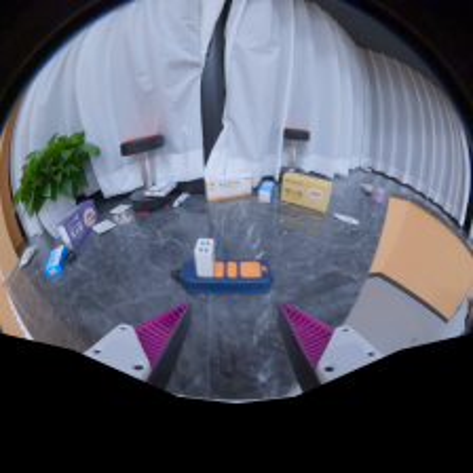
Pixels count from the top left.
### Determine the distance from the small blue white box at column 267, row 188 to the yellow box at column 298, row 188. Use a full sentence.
The actual distance between the small blue white box at column 267, row 188 and the yellow box at column 298, row 188 is close to 0.116 meters.

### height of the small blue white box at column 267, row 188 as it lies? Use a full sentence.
As it sits, the small blue white box at column 267, row 188 is 0.043 meters tall.

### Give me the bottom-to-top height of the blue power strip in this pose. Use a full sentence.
The blue power strip rises 0.034 meters from the tabletop.

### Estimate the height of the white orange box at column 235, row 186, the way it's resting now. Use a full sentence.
The white orange box at column 235, row 186 stands 0.070 meters high.

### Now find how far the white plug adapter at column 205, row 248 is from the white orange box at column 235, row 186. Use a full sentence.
The Euclidean distance from the white orange box at column 235, row 186 to the white plug adapter at column 205, row 248 measures 0.419 meters.

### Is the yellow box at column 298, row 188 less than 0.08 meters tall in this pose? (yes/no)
no

